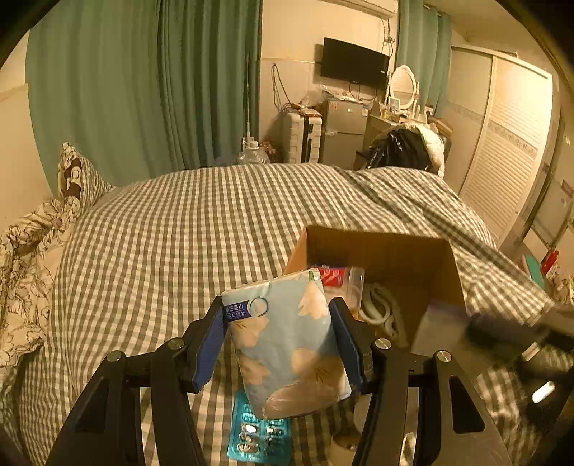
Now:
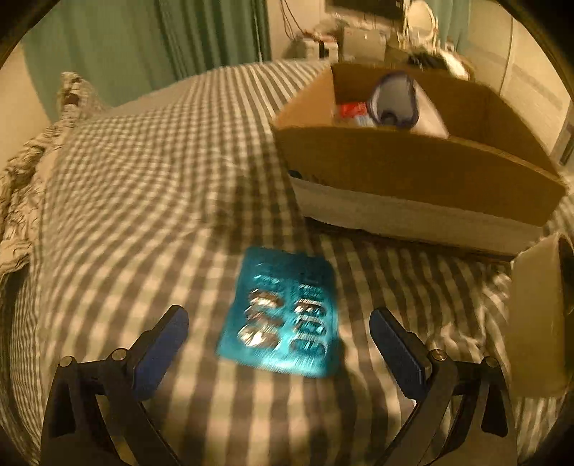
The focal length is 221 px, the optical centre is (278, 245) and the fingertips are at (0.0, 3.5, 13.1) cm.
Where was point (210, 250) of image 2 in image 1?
[213, 393]
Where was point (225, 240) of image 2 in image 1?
[221, 386]
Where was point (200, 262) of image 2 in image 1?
[208, 403]
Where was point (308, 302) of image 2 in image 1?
[274, 428]
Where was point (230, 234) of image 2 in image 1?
[224, 380]
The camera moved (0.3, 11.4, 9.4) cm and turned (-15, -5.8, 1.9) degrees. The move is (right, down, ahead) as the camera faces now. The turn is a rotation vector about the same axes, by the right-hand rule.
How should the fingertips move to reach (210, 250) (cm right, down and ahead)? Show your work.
Same point in image 1: (213, 393)
Lens distortion: too large to triangulate
Depth: about 16.3 cm
Right of the camera: about -5.2 cm
Down from the camera: about 0.4 cm
Offset = (right, down, depth) - fingertips = (-5.2, 0.4, 16.3) - (0.0, 3.5, 13.1) = (-5.2, -3.1, 3.2) cm
Between the fingers? no
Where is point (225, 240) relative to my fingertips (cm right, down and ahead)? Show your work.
Same point in image 1: (221, 386)
Lens distortion: too large to triangulate
Depth: about 17.8 cm
Right of the camera = (x - centre x) * depth / focal length = (225 - 278) * 17.8 / 221 = -4.3 cm
Down from the camera = (y - centre y) * depth / focal length = (240 - 245) * 17.8 / 221 = -0.4 cm
Offset = (right, down, depth) - fingertips = (-4.3, -0.4, 17.8) - (0.0, 3.5, 13.1) = (-4.3, -3.9, 4.7) cm
Between the fingers? no
